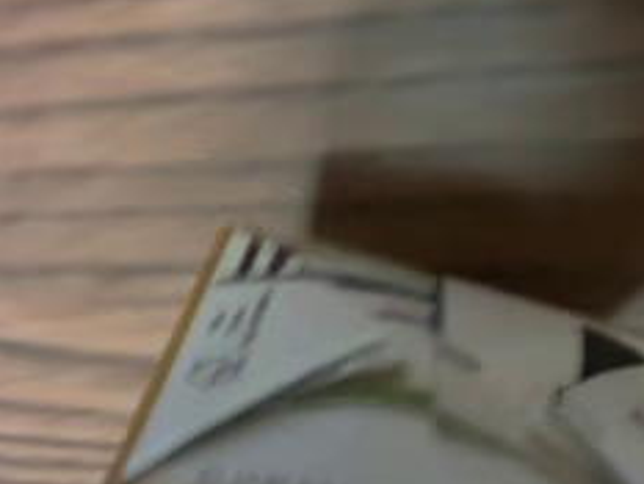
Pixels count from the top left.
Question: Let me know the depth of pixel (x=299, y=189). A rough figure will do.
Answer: 12 cm.

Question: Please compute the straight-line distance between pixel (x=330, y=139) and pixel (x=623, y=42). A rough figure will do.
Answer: 4 cm.

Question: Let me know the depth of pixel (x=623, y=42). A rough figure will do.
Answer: 10 cm.

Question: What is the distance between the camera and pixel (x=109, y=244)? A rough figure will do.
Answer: 13 cm.

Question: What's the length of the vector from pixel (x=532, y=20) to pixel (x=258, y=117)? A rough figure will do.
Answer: 4 cm.

